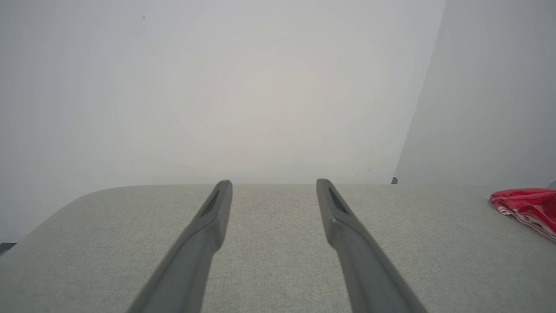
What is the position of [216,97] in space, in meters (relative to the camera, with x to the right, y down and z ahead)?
(-0.165, -0.140, 0.585)

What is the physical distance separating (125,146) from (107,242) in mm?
389

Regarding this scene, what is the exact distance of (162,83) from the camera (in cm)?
55.5

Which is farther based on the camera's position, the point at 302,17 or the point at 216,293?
the point at 302,17

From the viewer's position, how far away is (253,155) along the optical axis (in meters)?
0.663

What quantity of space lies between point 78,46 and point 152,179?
1.281 feet

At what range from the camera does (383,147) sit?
71.1 cm

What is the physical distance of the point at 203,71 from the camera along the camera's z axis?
0.557 m

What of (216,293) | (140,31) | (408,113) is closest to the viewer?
(216,293)

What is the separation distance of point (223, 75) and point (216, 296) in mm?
497

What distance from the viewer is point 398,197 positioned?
1.445 ft

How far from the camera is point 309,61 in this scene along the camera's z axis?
58.0 centimetres

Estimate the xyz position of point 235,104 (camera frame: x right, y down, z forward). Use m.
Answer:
(-0.116, -0.125, 0.599)

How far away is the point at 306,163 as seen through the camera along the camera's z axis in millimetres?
697

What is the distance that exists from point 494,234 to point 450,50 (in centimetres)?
54.3

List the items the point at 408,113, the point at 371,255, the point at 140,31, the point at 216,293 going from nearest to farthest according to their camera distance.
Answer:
1. the point at 371,255
2. the point at 216,293
3. the point at 140,31
4. the point at 408,113

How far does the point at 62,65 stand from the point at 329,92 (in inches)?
27.50

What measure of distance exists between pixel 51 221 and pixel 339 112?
69.1 centimetres

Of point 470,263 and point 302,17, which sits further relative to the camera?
point 302,17

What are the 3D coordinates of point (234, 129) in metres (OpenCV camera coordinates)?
(-0.123, -0.055, 0.626)

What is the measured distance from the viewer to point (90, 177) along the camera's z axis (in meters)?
0.628

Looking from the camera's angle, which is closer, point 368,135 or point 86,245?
point 86,245
